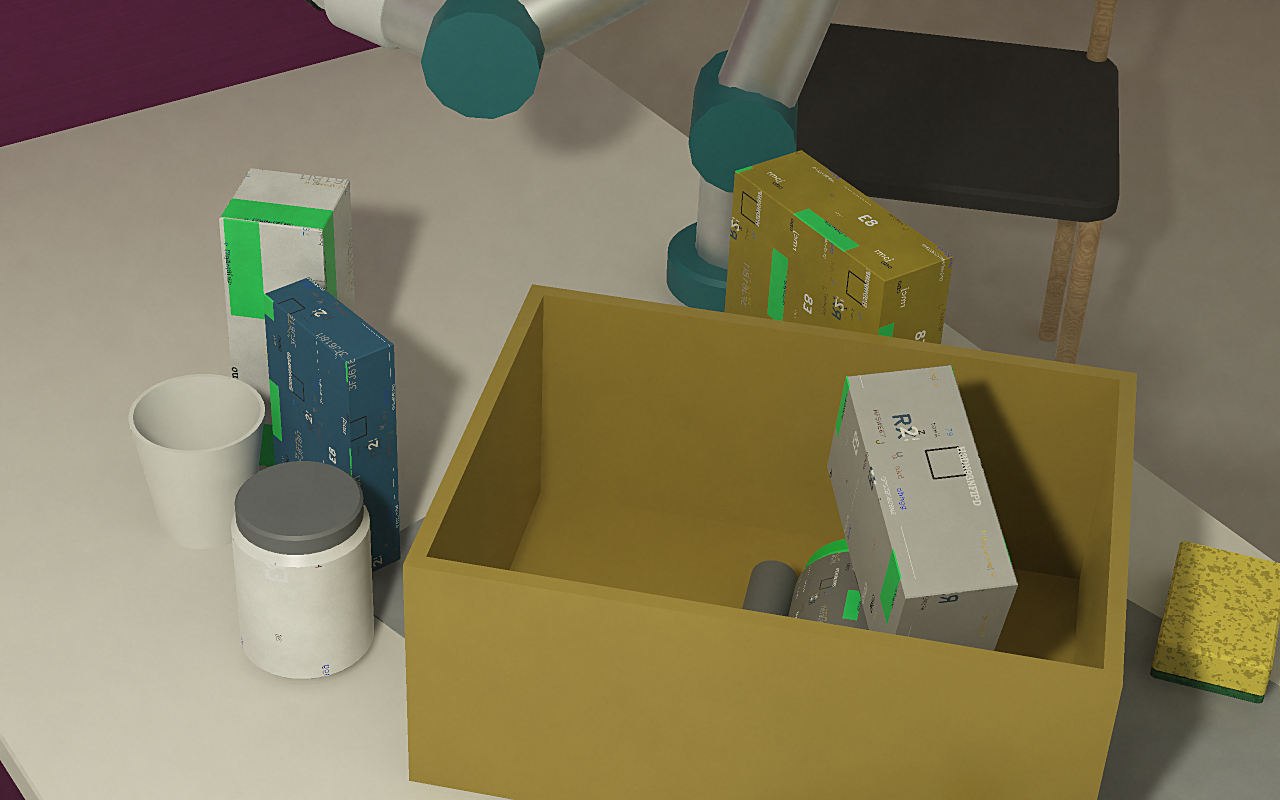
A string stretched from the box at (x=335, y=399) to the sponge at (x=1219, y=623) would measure 0.6 m.
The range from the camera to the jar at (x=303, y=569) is 1.4 m.
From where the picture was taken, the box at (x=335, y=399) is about 1.4 m away.
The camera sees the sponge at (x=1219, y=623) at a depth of 1.5 m.
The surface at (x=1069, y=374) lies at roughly 1.4 m from the camera.
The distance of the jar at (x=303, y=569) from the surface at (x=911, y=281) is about 0.4 m.
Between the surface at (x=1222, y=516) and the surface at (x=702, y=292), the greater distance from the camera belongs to the surface at (x=1222, y=516).
